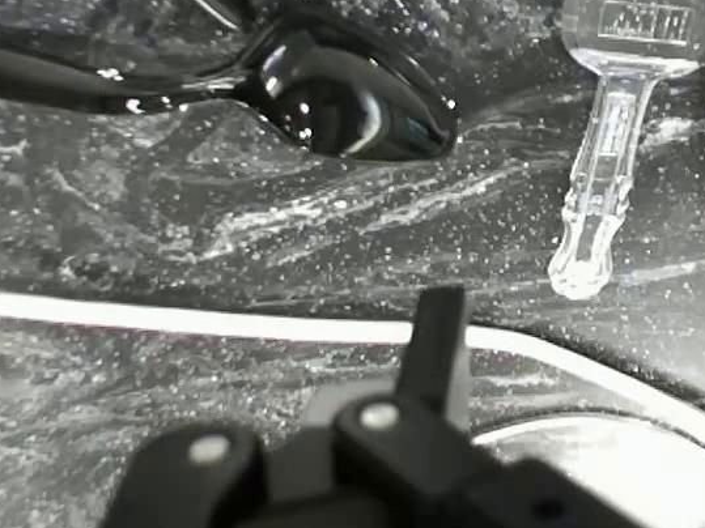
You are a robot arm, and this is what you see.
Let me know the depth of the worktop @ 352,225. Not visible? Then just say 'absent'.
Answer:
39.6 centimetres
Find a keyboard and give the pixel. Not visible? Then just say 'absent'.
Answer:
absent
